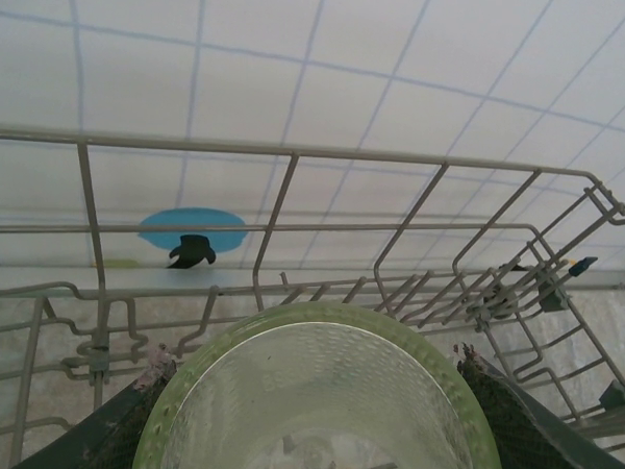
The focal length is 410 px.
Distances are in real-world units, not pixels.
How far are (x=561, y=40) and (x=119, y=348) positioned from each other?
36.4 centimetres

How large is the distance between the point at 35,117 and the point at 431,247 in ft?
1.16

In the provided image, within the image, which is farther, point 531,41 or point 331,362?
point 531,41

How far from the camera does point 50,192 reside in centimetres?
28.6

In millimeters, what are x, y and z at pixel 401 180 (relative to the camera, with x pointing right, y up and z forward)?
(77, 46, 353)

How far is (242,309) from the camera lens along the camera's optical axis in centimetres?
34.3

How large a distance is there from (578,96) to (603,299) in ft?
1.00

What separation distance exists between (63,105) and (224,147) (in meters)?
0.10

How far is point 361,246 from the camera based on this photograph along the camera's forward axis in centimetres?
40.7

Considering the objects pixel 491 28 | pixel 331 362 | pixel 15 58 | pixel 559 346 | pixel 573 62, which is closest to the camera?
pixel 331 362

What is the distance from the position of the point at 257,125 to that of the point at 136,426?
0.771ft

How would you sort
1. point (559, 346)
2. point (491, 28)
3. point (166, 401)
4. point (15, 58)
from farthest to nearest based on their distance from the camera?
1. point (559, 346)
2. point (491, 28)
3. point (15, 58)
4. point (166, 401)

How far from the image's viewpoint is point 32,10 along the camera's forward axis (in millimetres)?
202

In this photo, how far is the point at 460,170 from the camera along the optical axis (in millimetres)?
357

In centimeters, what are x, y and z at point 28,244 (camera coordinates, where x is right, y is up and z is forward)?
(-22.2, -0.8, 31.5)

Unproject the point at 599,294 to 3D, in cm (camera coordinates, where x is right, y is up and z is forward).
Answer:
(35.9, -7.5, 50.5)

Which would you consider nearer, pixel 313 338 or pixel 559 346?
pixel 313 338

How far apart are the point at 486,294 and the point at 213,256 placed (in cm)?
26.3

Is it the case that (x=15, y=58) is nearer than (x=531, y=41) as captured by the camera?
Yes

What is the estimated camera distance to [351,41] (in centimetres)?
24.8

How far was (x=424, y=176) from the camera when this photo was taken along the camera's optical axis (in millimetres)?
355

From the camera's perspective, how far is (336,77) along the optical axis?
265 millimetres

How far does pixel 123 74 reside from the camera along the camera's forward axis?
0.23m
